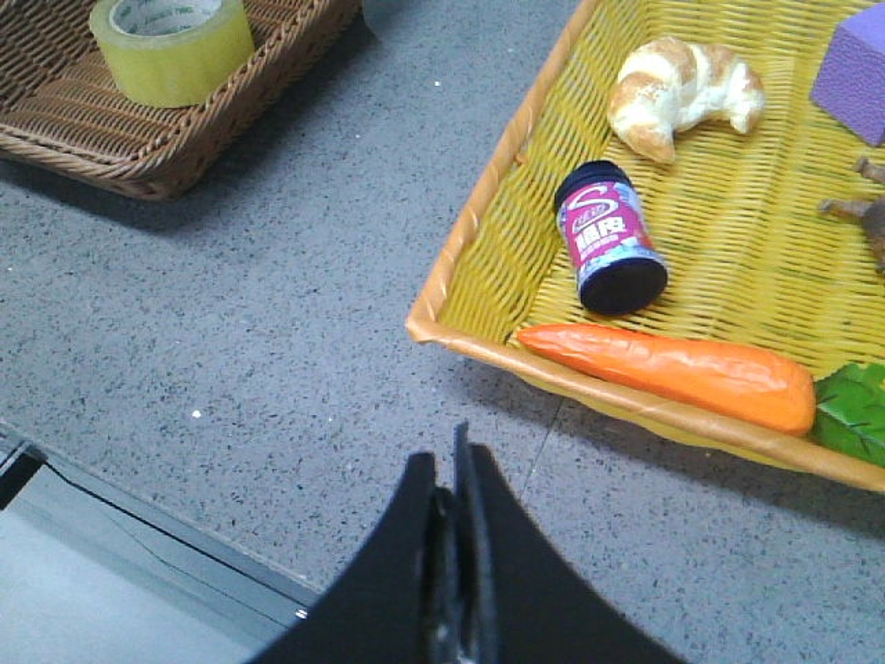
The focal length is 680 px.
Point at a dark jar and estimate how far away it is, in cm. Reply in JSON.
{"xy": [609, 235], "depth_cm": 35.8}
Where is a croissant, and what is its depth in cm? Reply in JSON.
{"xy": [681, 83], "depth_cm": 43.8}
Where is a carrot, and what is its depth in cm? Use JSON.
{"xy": [671, 371], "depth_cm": 32.5}
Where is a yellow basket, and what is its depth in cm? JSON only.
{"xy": [470, 264], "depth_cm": 35.2}
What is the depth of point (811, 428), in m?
0.311
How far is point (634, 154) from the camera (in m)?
0.464
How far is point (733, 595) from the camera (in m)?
0.301
